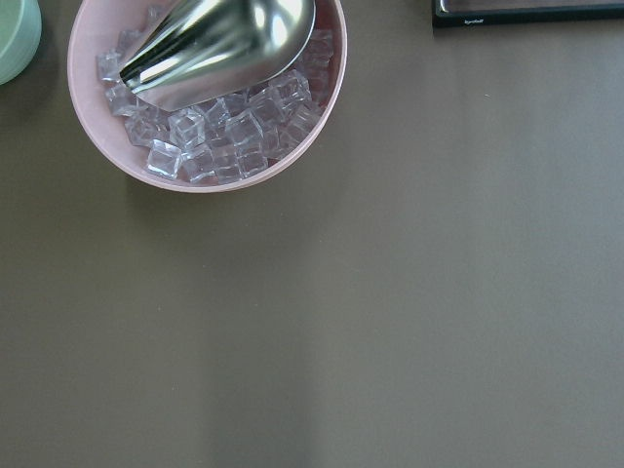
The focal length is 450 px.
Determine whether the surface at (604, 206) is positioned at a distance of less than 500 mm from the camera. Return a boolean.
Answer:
true
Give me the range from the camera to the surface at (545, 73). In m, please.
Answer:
The camera is 0.383 m from the surface at (545, 73).
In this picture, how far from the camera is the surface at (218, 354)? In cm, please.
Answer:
38.6 cm or so.
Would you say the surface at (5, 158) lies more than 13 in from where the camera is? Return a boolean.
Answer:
true
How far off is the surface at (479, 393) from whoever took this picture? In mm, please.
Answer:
It's about 364 mm away.
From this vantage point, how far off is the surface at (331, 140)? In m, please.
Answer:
Approximately 0.395 m.
